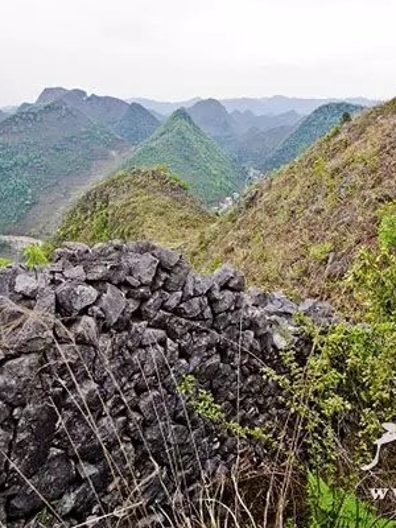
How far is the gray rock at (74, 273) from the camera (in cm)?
349.0
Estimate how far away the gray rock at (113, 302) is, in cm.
346.5
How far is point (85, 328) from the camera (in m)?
3.30
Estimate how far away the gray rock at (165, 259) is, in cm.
393.8
